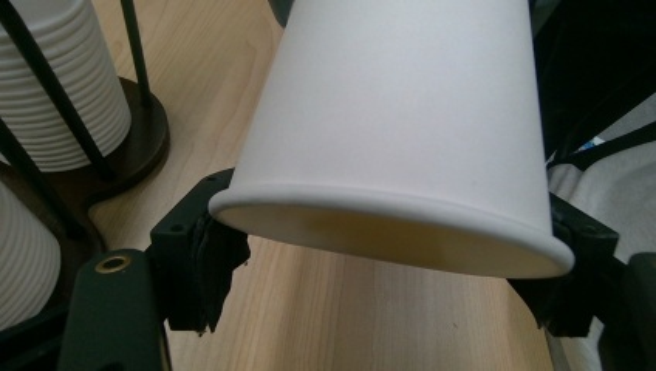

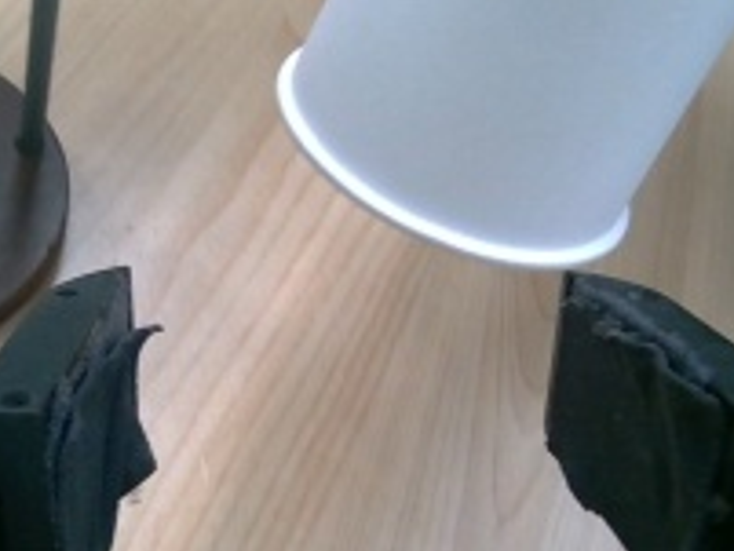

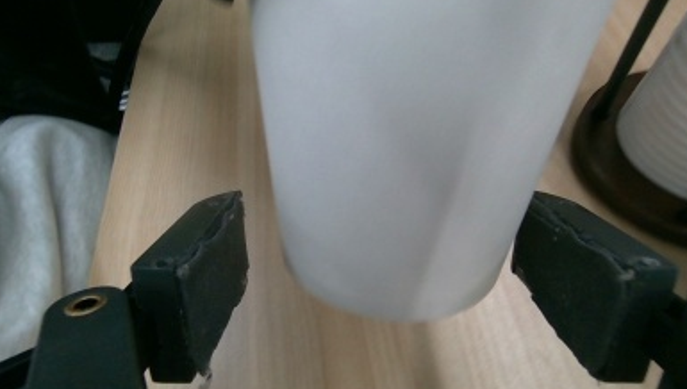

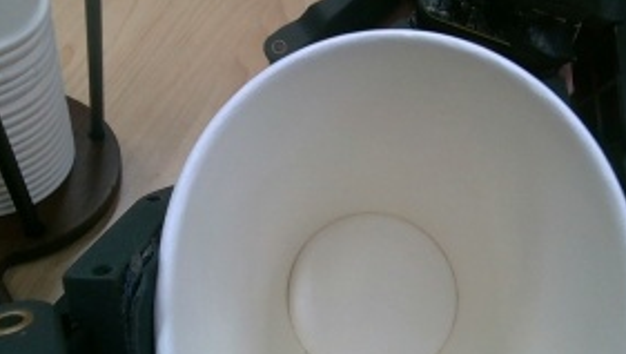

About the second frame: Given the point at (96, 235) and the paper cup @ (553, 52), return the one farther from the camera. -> The point at (96, 235)
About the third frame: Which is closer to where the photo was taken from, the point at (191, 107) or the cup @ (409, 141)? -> The cup @ (409, 141)
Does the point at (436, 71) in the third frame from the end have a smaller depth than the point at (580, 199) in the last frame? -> No
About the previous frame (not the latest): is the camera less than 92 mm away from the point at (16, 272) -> No
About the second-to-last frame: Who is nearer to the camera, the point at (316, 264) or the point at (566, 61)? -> The point at (566, 61)
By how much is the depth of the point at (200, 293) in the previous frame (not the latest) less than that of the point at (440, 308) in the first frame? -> 138 mm
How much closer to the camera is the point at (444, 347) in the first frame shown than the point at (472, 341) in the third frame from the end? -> 57 mm
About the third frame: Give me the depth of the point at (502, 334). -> 160 mm
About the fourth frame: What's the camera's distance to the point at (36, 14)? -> 179 mm
